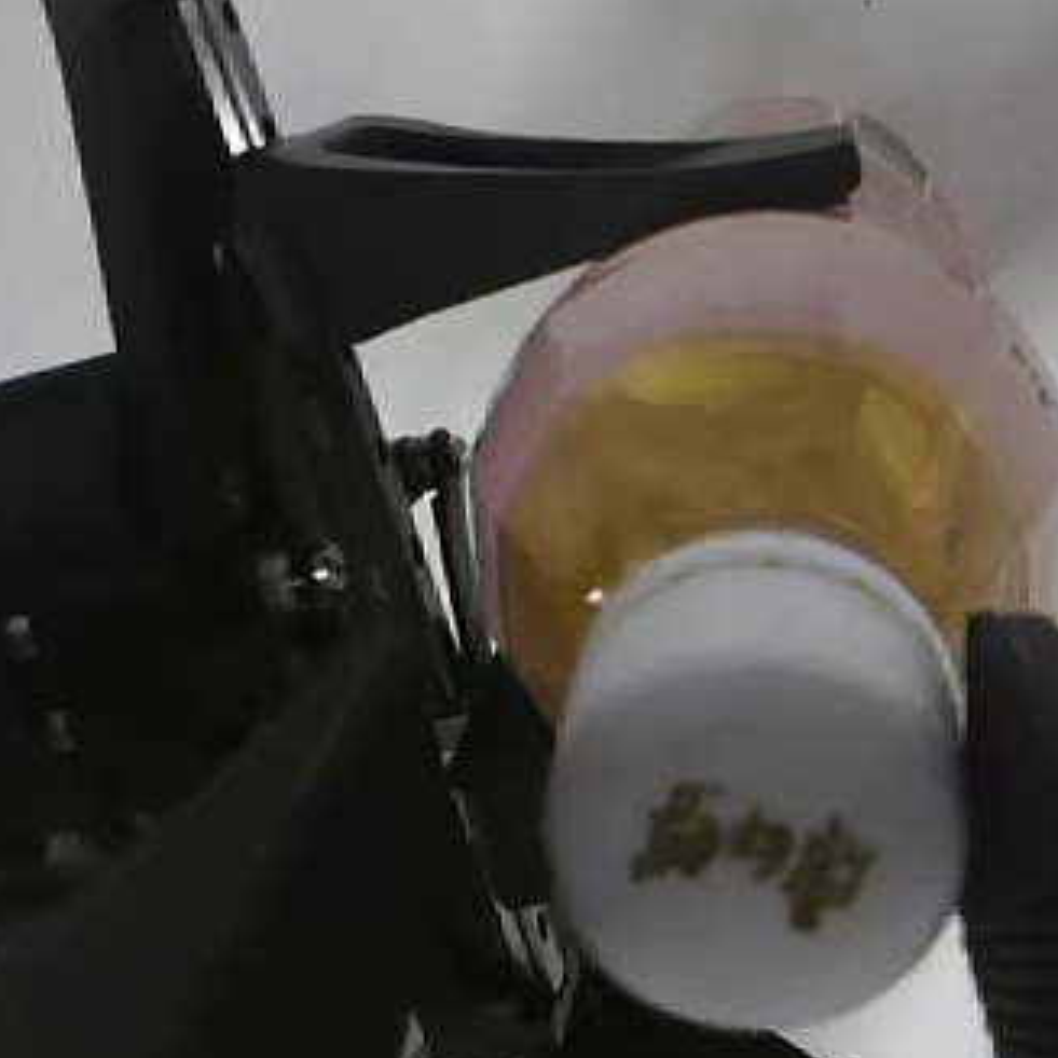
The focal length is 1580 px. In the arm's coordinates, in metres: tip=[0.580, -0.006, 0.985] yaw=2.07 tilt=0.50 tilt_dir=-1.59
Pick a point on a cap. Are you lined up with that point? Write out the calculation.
Cap: pixel (758, 820)
Going straight down, the gripper lands at: (697, 731)
Offset right in the image ≈ 0.011 m
Offset up in the image ≈ 0.001 m
Image right, in the arm's axes = (cos(yaw), sin(yaw)) = (cos(2.07), sin(2.07)) = (-0.479, 0.878)
Image up, in the arm's axes = (-sin(yaw), cos(yaw)) = (-0.878, -0.479)
Move = offset right × image right + offset up × image up = 0.011 × (-0.479, 0.878) + 0.001 × (-0.878, -0.479) = (-0.006, 0.009) m
Target = tip + move = (0.580, -0.006) + (-0.006, 0.009) = (0.574, 0.003) m
Distance to move = √((-0.006)² + 0.009²) = 0.011 m
Lined up (within 0.02 m)? 0.011 < 0.02, so yes
